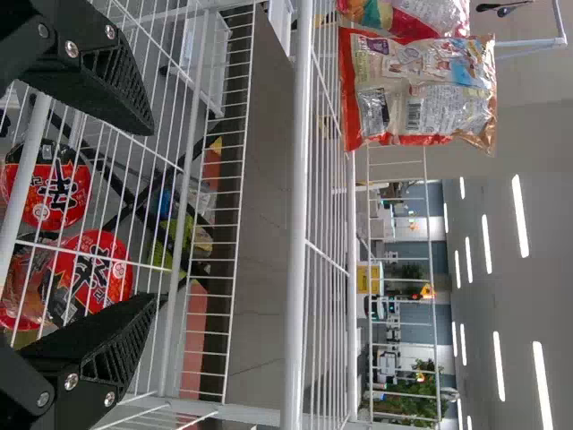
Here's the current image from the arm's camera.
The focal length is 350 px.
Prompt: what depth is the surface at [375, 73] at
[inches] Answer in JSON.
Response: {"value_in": 18.5}

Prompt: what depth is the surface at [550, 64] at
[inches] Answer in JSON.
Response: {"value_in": 56.7}

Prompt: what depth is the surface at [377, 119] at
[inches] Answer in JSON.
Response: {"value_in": 18.6}

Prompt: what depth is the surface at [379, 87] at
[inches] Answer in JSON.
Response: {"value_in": 18.4}

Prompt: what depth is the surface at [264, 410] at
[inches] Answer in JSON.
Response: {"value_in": 18.0}

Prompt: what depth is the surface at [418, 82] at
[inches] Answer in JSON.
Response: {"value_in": 18.2}

